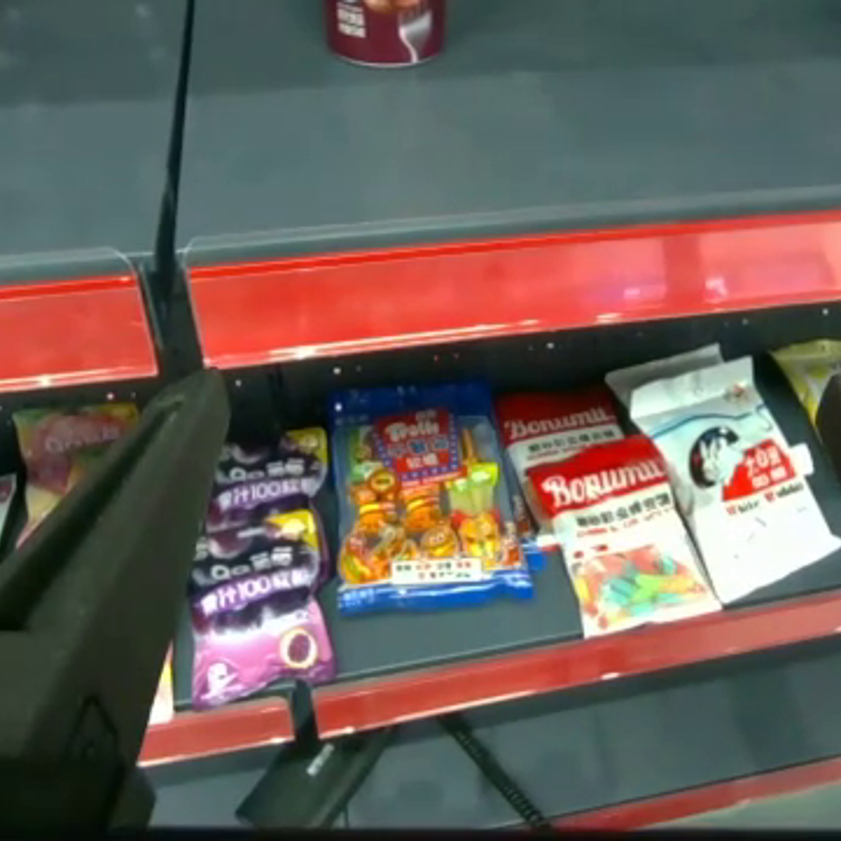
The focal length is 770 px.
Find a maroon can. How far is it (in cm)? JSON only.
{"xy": [370, 43], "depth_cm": 40.5}
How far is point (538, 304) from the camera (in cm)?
32.2
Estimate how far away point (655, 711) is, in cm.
99.0
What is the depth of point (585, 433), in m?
0.739
